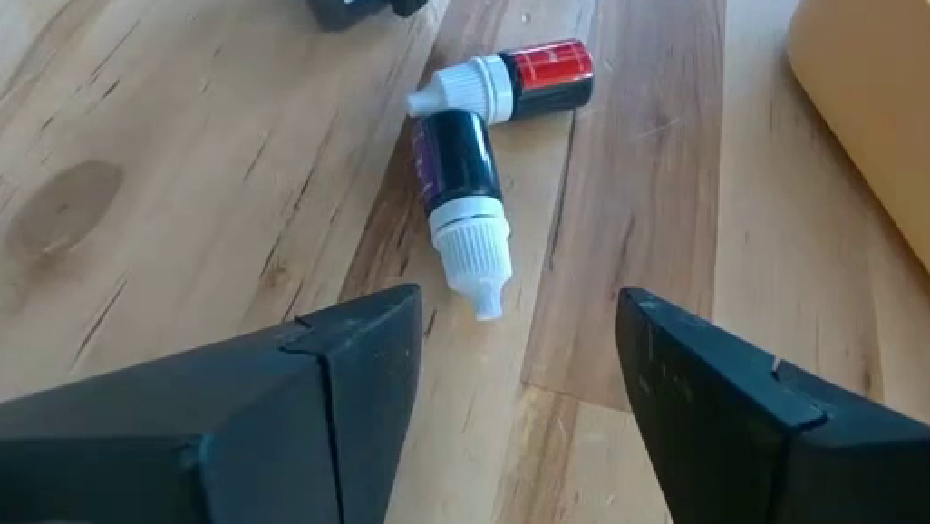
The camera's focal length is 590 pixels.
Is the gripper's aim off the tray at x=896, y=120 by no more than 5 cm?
no
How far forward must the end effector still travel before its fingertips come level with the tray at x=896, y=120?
around 0.051 m
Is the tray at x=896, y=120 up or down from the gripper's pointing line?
up
